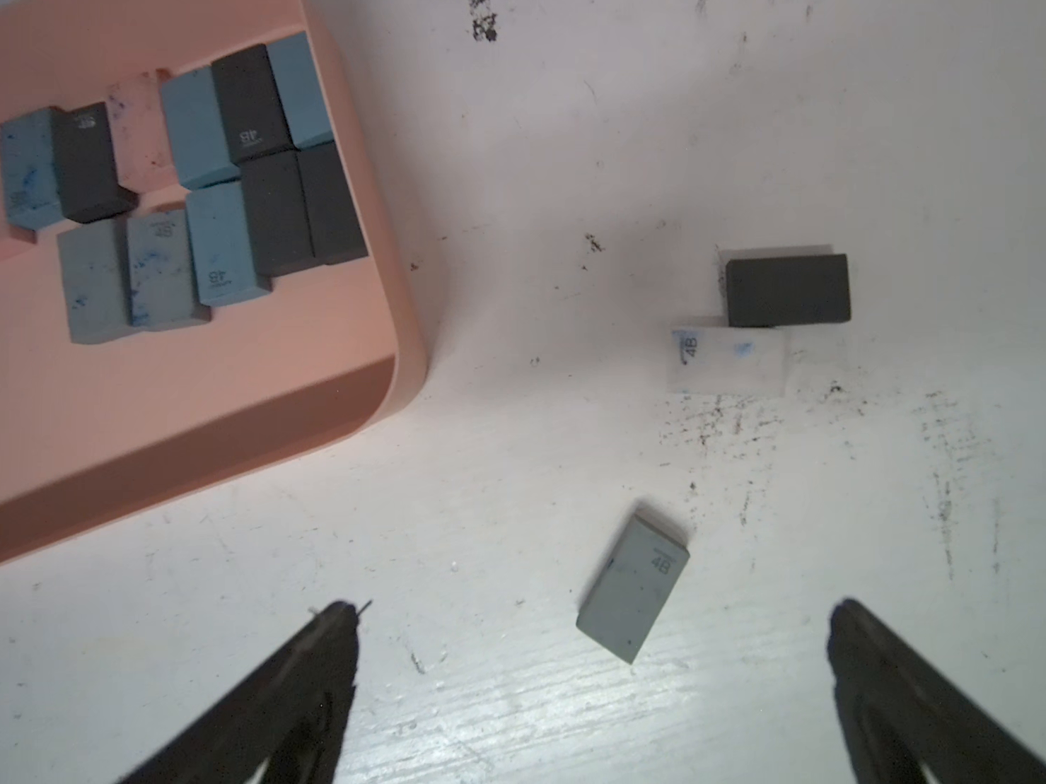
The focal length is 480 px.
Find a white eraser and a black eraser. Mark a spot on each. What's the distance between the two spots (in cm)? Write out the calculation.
White eraser: pixel (727, 361), depth ≈ 18.4 cm
Black eraser: pixel (779, 290), depth ≈ 18.6 cm
Difference in the image plane ≈ 3.3 cm
Depth difference = 18.6 − 18.4 = 0.2 cm
Straight-line distance = √(difference in the image plane² + depth difference²) = √(3.3² + 0.2²) = 3.3 cm
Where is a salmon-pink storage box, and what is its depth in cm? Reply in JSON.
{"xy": [53, 446], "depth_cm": 20.5}
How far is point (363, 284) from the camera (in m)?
0.202
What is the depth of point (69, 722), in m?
0.198
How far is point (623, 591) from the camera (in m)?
0.181
